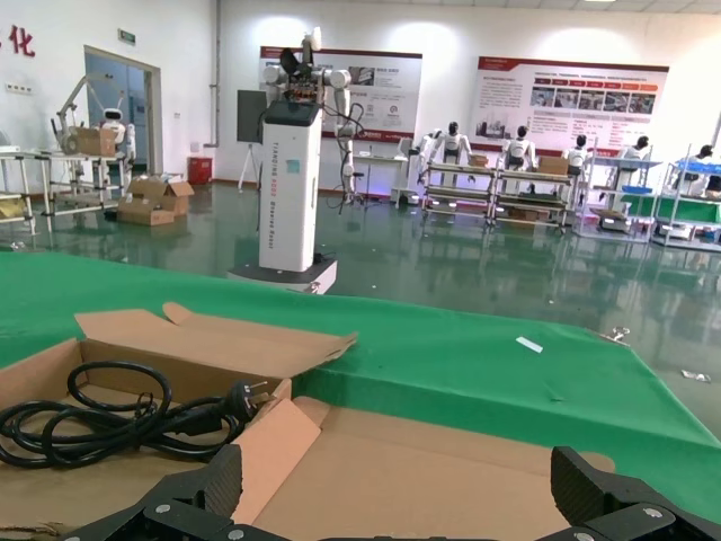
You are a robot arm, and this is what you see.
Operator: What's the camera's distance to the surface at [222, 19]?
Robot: About 657.0cm.
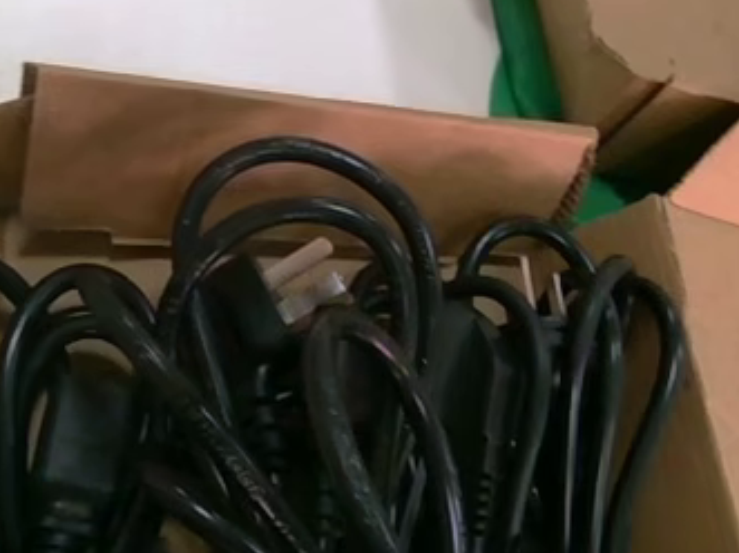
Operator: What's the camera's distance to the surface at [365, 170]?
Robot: About 23.3cm.
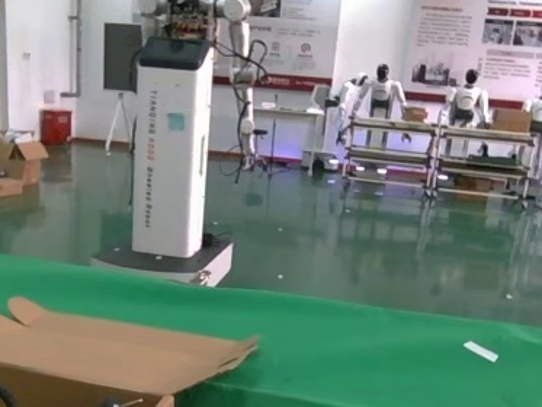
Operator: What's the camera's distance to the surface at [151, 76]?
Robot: About 250.0cm.
